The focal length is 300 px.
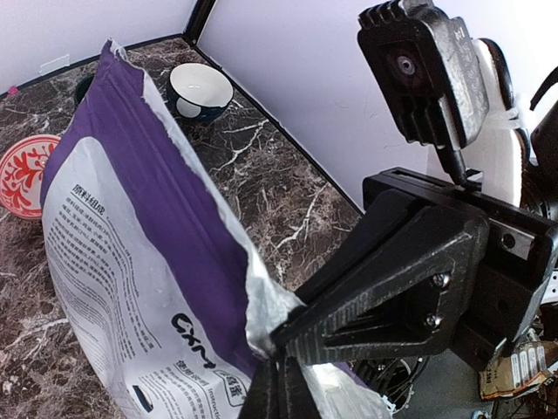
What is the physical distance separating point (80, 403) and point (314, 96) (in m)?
0.641

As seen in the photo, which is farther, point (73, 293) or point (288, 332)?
point (73, 293)

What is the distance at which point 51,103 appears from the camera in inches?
14.53

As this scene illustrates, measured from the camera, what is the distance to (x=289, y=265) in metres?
0.453

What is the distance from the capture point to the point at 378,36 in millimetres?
87

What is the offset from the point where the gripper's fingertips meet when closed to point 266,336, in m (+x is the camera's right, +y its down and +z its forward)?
(-0.004, -0.012, 0.003)

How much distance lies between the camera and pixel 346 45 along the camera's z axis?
486 millimetres

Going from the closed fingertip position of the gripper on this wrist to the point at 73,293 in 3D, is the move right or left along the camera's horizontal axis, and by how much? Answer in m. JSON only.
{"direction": "left", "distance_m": 0.125}

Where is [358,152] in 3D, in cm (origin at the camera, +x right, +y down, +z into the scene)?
(18.1, -12.1, 59.6)

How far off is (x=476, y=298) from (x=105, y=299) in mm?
185

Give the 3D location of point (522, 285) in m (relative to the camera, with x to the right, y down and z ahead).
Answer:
(0.097, 0.029, 0.085)

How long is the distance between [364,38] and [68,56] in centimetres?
56.6

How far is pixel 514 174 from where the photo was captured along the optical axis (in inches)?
3.59

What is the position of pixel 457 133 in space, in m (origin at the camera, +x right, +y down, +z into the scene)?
(0.063, -0.026, 0.086)

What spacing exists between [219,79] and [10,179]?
36.5 centimetres

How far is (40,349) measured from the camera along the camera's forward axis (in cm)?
24.0

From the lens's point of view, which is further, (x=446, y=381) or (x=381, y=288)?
(x=446, y=381)

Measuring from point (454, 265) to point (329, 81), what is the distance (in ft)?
1.750

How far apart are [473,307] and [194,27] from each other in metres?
0.756

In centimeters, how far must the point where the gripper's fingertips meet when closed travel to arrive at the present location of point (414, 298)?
6.1

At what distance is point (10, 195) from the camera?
26.4 centimetres

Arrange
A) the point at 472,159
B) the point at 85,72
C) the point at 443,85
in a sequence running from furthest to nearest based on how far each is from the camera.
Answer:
the point at 85,72
the point at 472,159
the point at 443,85

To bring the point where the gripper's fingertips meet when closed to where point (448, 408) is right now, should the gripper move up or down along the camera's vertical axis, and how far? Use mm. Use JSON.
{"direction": "down", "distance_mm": 368}

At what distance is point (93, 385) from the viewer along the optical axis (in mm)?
254

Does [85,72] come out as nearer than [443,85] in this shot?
No

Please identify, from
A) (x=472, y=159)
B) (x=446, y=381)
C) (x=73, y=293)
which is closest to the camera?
(x=472, y=159)

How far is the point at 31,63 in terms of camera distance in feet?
1.168
